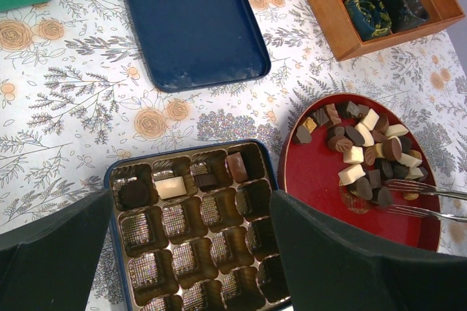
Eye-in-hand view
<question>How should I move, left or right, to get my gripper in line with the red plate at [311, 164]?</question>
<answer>Right.</answer>
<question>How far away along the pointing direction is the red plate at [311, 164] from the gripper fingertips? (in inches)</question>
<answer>About 6.8 inches.</answer>
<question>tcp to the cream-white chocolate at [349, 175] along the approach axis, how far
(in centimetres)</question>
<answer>About 16.1 centimetres.</answer>
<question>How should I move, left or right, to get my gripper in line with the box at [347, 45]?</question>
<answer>Right.</answer>
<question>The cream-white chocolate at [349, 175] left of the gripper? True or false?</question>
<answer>False.</answer>
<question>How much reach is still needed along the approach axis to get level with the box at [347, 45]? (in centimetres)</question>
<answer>About 35.3 centimetres.</answer>
